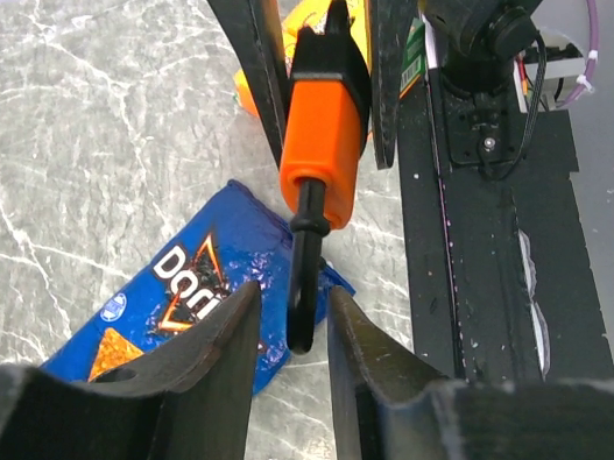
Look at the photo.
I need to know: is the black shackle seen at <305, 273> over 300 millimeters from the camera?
No.

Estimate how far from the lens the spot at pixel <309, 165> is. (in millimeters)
Approx. 114 millimeters.

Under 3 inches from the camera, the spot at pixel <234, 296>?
No.

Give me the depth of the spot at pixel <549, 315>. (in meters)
Approx. 0.377 meters.

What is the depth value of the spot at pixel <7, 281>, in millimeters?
Approx. 505 millimeters.

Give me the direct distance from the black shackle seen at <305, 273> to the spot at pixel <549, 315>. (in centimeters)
Approx. 34.2 centimeters.

